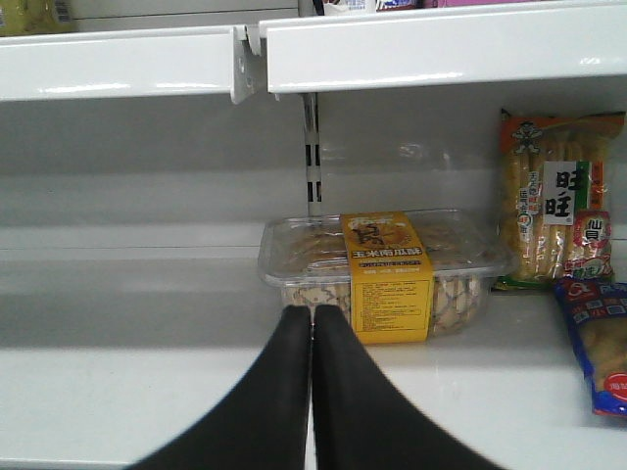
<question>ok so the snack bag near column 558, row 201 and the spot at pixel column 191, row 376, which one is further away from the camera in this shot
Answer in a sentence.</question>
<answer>Out of the snack bag near column 558, row 201 and the spot at pixel column 191, row 376, the one further from the camera is the snack bag near column 558, row 201.</answer>
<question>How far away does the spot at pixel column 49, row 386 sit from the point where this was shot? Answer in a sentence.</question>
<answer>The distance between the lens and the spot at pixel column 49, row 386 is 44.2 cm.</answer>
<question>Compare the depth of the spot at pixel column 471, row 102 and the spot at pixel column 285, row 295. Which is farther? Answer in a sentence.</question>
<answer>Of the spot at pixel column 471, row 102 and the spot at pixel column 285, row 295, the camera is farther from the spot at pixel column 471, row 102.</answer>
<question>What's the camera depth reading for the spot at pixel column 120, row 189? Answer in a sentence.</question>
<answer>The photo places the spot at pixel column 120, row 189 at a depth of 65.3 cm.</answer>
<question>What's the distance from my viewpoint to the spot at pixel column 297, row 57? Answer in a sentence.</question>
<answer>The scene depth at the spot at pixel column 297, row 57 is 20.6 cm.</answer>
